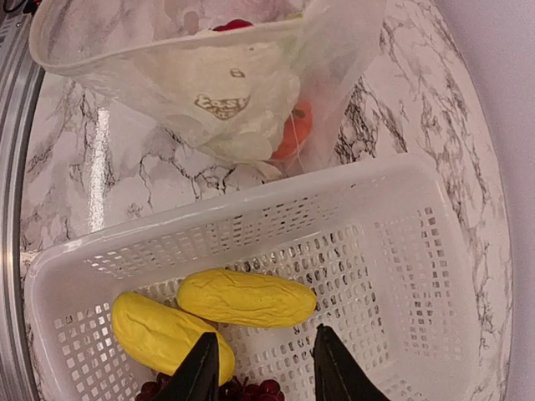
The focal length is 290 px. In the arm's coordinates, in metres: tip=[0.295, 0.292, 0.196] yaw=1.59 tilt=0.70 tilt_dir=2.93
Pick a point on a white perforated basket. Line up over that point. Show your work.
White perforated basket: pixel (364, 231)
Where the gripper would land: (231, 298)
Gap right in the picture ~ 0.151 m
Gap up in the picture ~ 0.059 m
Picture right, in the arm's axes = (cos(yaw), sin(yaw)) = (cos(1.59), sin(1.59)) = (-0.019, 1.000)
Picture up, in the arm's axes = (-sin(yaw), cos(yaw)) = (-1.000, -0.019)
Move = gap right * picture right + gap up * picture up = 0.151 * (-0.019, 1.000) + 0.059 * (-1.000, -0.019) = (-0.062, 0.150) m
Goal = tip + move = (0.295, 0.292) + (-0.062, 0.150) = (0.233, 0.442) m
Length of the move = sqrt((-0.062)**2 + 0.150**2) = 0.162 m
Lined up before moving (within 0.02 m)? 0.162 >= 0.02, so no
